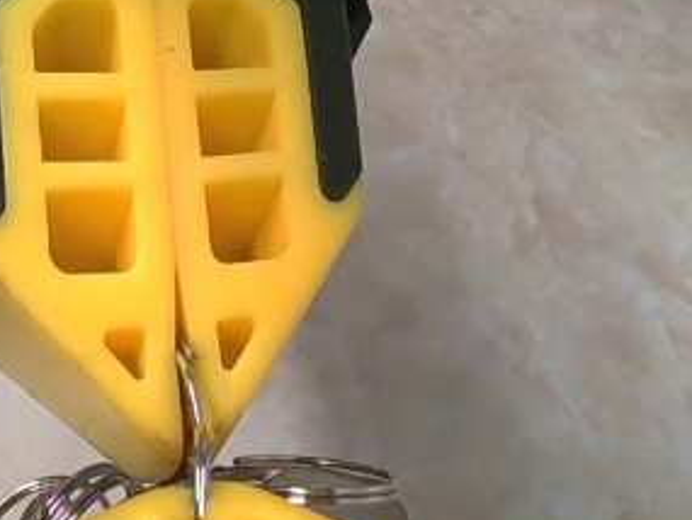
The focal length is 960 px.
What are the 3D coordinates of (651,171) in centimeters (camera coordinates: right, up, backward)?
(17.1, 5.2, -57.2)

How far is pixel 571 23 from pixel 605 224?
187 millimetres

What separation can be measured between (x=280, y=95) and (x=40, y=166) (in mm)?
31

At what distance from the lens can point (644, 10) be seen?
0.69 m

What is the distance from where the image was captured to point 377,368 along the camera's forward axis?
0.44 metres

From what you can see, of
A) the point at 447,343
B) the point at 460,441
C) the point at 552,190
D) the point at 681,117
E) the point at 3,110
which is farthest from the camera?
the point at 681,117

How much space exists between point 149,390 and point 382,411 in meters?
0.33

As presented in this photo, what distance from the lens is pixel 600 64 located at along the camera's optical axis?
2.076ft

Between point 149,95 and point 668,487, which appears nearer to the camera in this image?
point 149,95

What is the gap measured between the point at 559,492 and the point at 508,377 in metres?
0.06

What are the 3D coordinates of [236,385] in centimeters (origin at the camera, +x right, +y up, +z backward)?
(-1.3, -1.4, -11.2)

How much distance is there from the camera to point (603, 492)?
0.43 metres

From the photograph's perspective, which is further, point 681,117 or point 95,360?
point 681,117

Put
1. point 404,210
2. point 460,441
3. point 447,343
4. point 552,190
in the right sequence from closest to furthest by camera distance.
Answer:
point 460,441, point 447,343, point 404,210, point 552,190

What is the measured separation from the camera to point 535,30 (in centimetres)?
64.4

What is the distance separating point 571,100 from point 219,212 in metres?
0.52

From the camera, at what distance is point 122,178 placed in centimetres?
10.9

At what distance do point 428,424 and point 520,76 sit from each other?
267 millimetres

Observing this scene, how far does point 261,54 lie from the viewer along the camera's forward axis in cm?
12.2

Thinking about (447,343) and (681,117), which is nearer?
(447,343)

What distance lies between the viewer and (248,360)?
0.11 metres

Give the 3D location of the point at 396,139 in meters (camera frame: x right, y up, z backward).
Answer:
(0.027, 0.068, -0.546)

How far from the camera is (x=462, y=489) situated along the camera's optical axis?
0.41m
